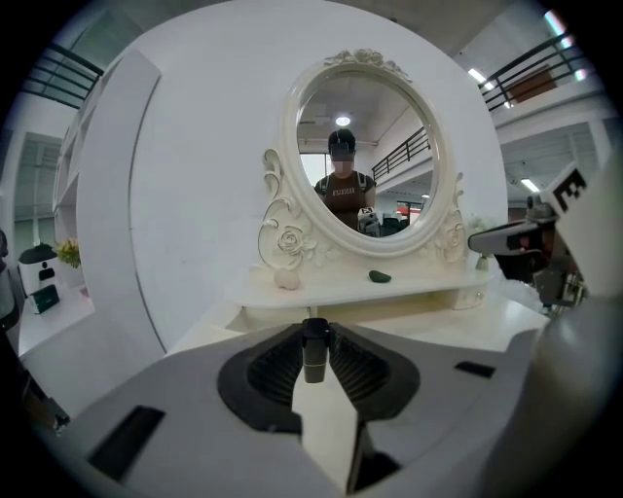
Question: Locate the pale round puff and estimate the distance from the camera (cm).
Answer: (287,278), 29.3 centimeters

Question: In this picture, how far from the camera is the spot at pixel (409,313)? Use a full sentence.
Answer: The spot at pixel (409,313) has a depth from the camera of 32.4 centimeters.

